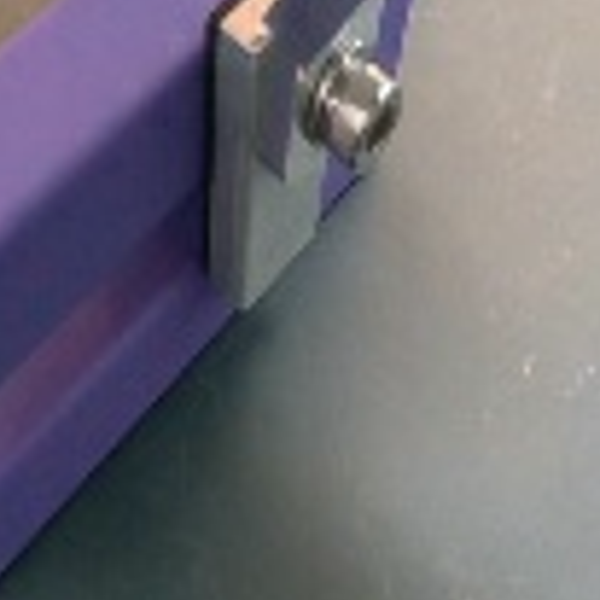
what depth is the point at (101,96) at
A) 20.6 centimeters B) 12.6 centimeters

B

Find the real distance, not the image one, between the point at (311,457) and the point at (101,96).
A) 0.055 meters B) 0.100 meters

A

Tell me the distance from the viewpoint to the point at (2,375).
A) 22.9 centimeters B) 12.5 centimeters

B

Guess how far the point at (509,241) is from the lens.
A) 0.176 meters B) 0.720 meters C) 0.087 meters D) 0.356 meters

A

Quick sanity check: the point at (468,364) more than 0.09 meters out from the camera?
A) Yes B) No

A

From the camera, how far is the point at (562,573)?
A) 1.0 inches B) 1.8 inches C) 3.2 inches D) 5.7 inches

D

